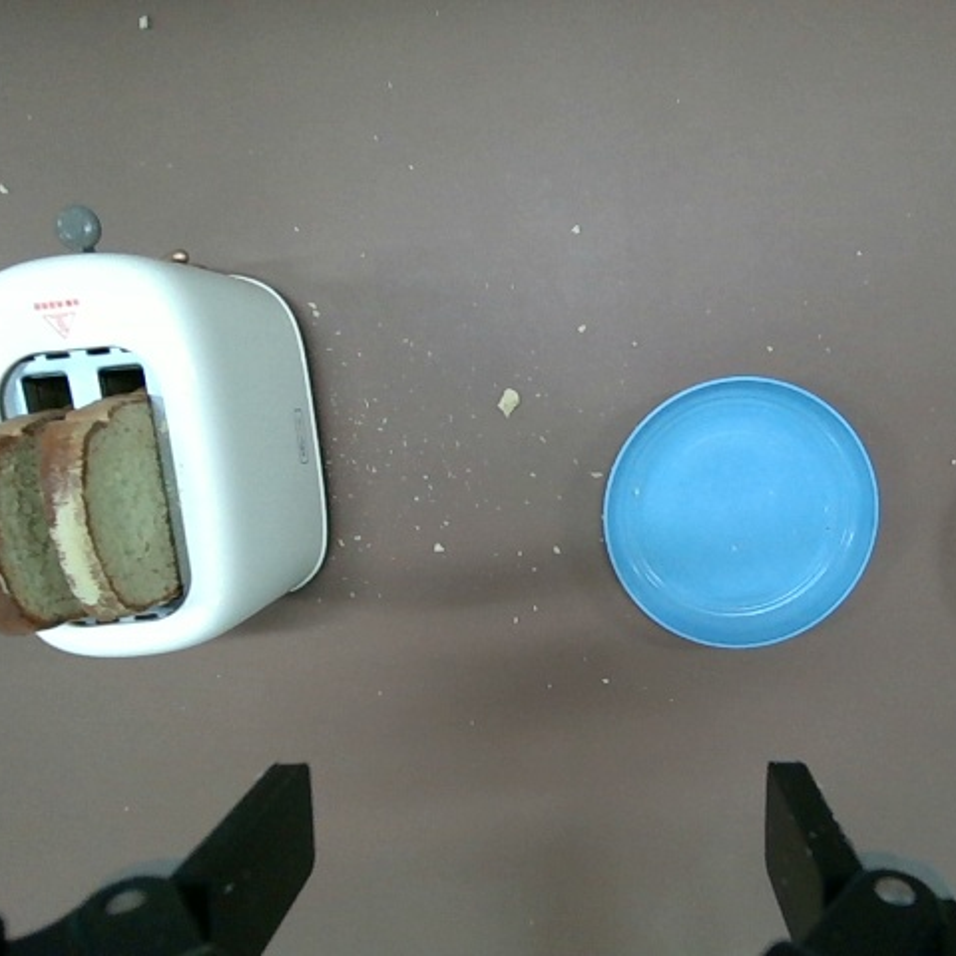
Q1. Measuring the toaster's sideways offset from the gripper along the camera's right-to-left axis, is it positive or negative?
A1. positive

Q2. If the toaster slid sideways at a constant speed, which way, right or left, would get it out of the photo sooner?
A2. left

